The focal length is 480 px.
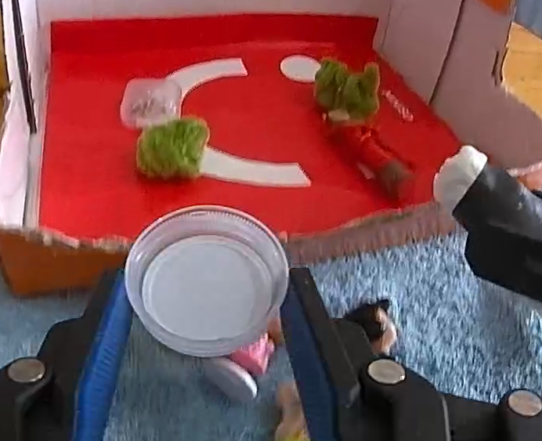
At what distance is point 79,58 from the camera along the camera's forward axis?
30.4 centimetres

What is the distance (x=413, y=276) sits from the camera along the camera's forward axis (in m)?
0.223

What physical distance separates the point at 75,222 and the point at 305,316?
13.9cm

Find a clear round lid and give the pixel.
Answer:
[206,291]

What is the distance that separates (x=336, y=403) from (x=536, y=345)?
6.66 inches

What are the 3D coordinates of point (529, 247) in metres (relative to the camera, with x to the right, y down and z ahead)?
(0.077, 0.010, 0.129)

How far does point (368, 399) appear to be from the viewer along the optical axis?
81mm

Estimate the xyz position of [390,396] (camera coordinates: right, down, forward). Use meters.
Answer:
(0.021, 0.031, 0.078)

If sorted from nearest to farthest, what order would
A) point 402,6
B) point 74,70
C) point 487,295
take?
point 487,295 < point 74,70 < point 402,6

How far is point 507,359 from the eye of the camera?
0.639 ft

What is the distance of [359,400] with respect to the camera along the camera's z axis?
0.081m

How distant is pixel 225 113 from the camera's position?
28.6cm

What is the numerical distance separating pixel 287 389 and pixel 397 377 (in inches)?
3.52

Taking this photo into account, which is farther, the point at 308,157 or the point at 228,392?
the point at 308,157

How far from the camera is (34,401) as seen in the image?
7.1cm

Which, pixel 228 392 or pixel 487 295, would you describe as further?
pixel 487 295

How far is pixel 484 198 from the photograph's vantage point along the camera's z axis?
0.147m

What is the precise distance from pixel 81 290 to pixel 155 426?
64 millimetres
